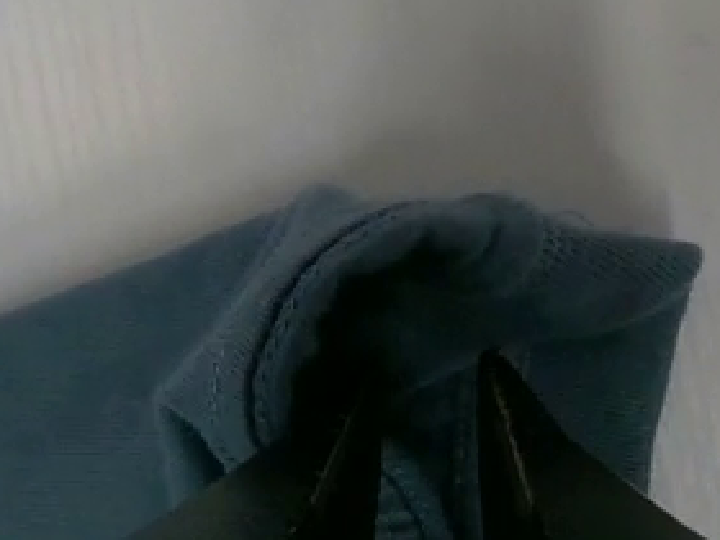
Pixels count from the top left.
range to the spot at (608, 474) (meters): 0.099
range to the spot at (366, 42) (meters): 0.162
range to the spot at (109, 322) (meters): 0.177
